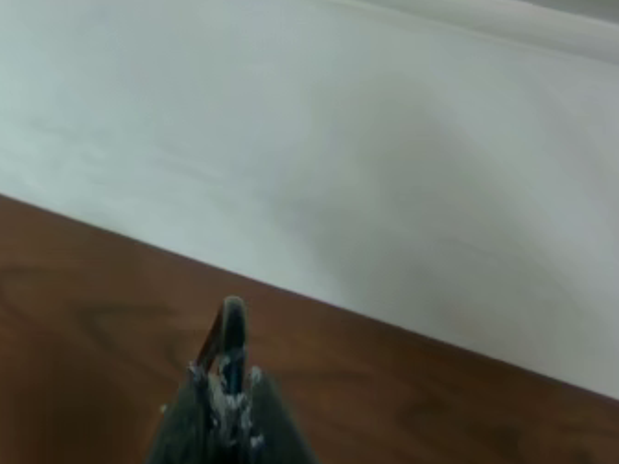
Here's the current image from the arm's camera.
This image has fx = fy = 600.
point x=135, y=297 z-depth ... 0.624 meters
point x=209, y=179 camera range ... 0.555 meters
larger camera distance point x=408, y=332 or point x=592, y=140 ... Point x=408, y=332
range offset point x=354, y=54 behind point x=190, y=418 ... 0.341 meters
